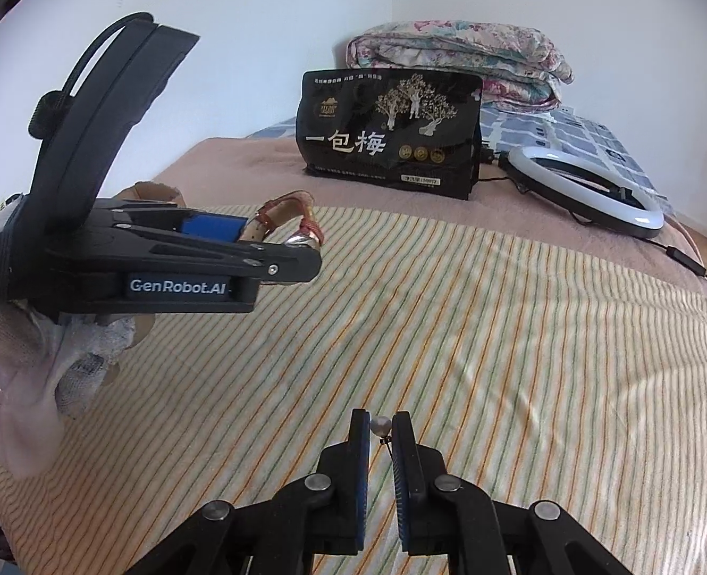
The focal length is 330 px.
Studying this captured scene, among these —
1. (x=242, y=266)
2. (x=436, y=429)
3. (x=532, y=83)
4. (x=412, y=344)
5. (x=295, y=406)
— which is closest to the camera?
(x=242, y=266)

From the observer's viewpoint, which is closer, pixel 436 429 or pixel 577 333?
pixel 436 429

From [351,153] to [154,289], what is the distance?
0.349 meters

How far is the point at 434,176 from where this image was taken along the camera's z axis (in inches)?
14.04

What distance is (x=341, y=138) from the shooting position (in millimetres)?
387

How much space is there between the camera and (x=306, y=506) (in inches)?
2.36

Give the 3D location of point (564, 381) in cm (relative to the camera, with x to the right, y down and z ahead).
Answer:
(13.3, 5.5, 16.9)

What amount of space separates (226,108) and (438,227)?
697 millimetres

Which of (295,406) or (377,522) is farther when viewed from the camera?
(295,406)

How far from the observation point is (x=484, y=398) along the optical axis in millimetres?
171

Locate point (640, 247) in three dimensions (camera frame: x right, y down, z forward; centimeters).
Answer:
(34.0, -6.4, 27.9)

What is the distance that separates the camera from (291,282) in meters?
0.174

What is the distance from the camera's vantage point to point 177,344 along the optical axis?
22.6 centimetres

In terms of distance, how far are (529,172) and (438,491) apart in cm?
40.1

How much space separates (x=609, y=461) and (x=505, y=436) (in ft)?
0.235

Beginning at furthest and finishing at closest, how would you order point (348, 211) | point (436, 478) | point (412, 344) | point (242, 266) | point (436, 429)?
point (348, 211) → point (412, 344) → point (436, 429) → point (242, 266) → point (436, 478)

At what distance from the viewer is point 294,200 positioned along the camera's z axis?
201 mm

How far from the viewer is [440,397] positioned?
0.175 meters

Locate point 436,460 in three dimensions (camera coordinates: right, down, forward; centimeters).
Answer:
(2.2, 4.7, 7.8)

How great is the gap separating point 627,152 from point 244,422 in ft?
3.800

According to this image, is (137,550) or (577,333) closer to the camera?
(137,550)

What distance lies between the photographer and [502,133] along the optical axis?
661 mm

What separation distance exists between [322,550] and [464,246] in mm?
266
